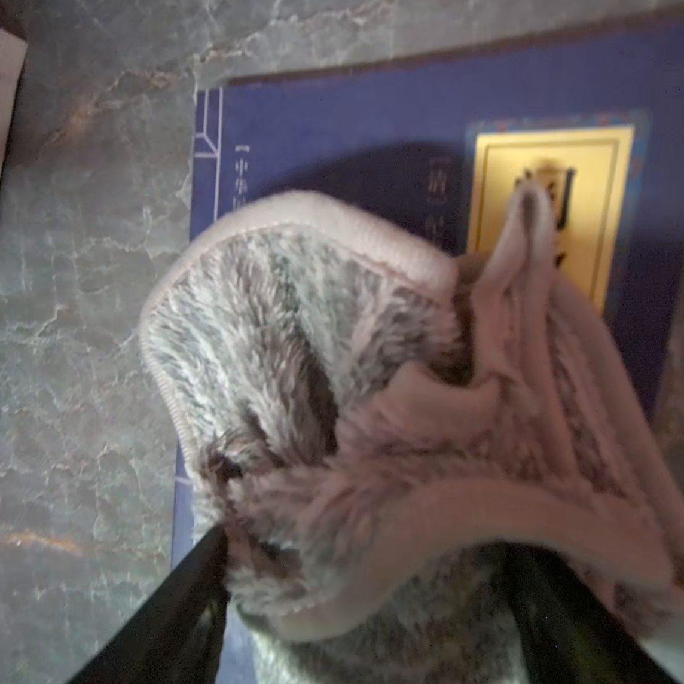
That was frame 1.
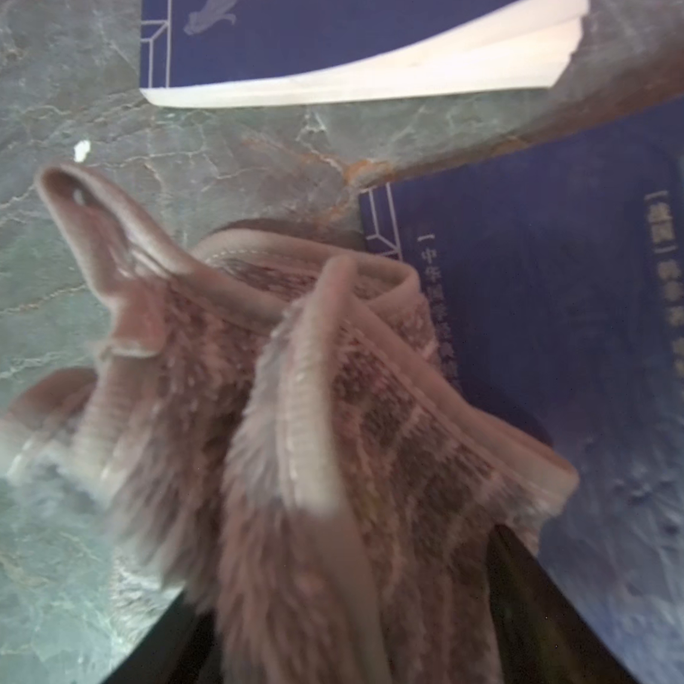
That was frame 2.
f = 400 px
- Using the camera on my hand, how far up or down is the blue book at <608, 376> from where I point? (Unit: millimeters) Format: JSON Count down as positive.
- {"down_mm": -29}
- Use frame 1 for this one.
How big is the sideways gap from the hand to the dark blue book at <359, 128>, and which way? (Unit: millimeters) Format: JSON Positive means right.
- {"right_mm": -3}
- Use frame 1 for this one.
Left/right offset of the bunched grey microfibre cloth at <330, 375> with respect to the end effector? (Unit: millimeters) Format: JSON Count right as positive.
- {"right_mm": -9}
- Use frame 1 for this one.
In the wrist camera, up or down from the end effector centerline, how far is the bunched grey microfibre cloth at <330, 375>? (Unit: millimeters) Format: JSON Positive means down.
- {"down_mm": -38}
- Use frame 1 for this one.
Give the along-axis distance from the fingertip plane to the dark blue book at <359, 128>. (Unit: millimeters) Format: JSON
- {"result_mm": 60}
